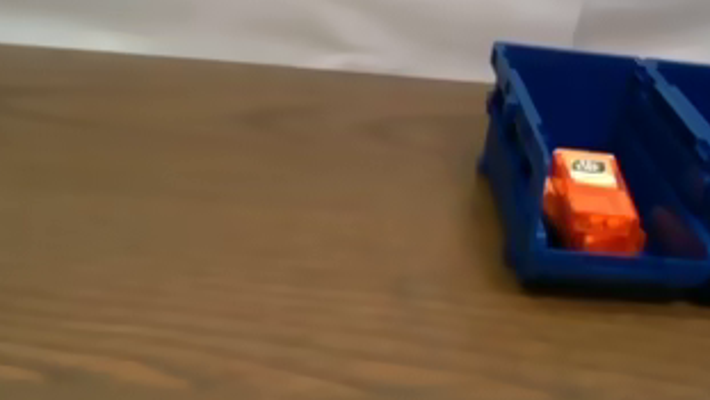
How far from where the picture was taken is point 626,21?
0.59m

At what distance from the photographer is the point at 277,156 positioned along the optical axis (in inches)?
19.54

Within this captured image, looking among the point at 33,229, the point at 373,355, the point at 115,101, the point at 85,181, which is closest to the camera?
the point at 373,355

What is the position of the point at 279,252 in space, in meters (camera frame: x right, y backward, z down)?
(-0.042, -0.408, 0.029)

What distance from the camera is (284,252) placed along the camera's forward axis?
409 millimetres

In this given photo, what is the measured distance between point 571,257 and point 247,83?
31.1cm

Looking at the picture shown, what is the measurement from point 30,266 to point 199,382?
121 millimetres

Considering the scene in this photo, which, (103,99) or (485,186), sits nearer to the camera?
(485,186)

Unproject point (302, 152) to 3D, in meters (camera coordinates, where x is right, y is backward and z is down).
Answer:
(-0.036, -0.503, -0.033)

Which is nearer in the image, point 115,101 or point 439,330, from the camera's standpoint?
point 439,330

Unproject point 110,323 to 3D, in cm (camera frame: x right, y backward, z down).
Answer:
(-11.6, -35.0, 5.8)

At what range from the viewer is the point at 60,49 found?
60.8 centimetres

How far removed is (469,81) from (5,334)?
1.367 ft

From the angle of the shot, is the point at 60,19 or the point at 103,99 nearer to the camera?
the point at 103,99

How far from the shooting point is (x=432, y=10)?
1.933 ft

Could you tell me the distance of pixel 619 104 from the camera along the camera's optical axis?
48.7 cm

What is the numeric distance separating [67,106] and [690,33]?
1.610 feet

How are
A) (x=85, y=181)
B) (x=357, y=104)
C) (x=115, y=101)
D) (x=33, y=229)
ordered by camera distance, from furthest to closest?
(x=357, y=104), (x=115, y=101), (x=85, y=181), (x=33, y=229)

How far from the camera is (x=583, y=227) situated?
0.39 meters

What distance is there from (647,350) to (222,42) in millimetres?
405

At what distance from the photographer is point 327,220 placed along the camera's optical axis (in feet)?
1.44

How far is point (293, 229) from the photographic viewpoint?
1.406 ft

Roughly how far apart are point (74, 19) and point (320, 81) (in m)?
0.21
